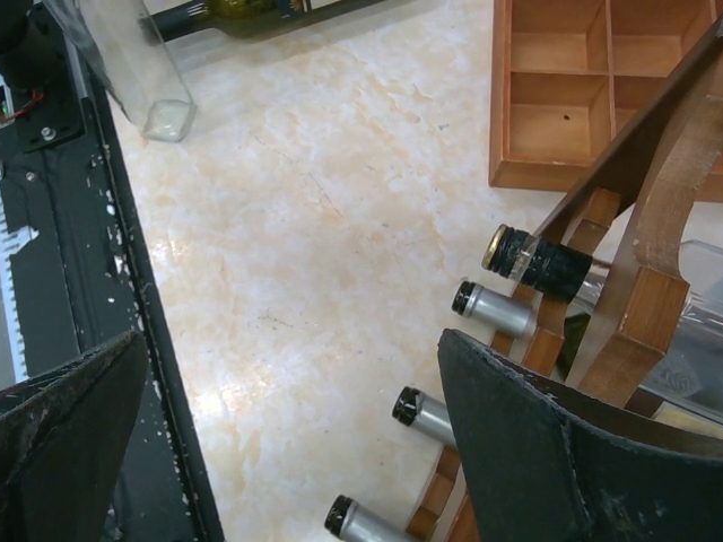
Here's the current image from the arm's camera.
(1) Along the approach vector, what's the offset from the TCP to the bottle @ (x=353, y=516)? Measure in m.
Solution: 0.011
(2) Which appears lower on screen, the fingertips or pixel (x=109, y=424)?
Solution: Pixel (x=109, y=424)
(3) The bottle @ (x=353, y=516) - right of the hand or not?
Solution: Yes
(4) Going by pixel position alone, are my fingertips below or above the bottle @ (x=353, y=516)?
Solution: Above
